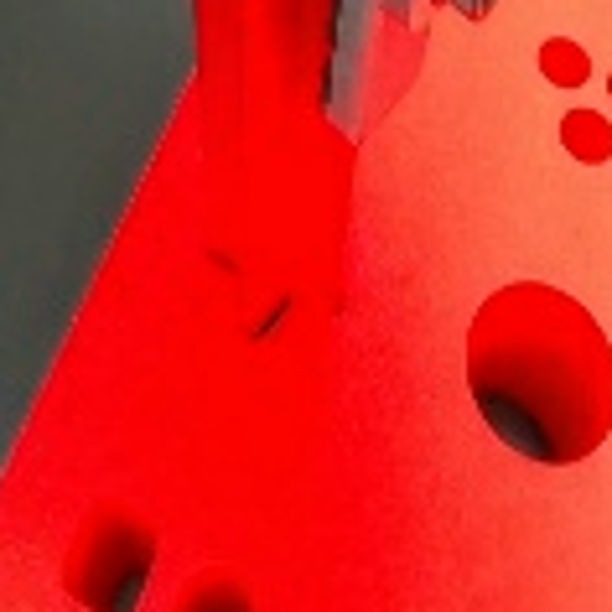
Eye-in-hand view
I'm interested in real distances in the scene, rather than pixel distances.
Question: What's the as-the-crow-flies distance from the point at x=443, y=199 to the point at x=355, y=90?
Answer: 93 millimetres

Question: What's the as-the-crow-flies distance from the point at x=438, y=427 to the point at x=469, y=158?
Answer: 60 millimetres

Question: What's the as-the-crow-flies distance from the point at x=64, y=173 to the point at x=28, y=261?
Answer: 28 millimetres

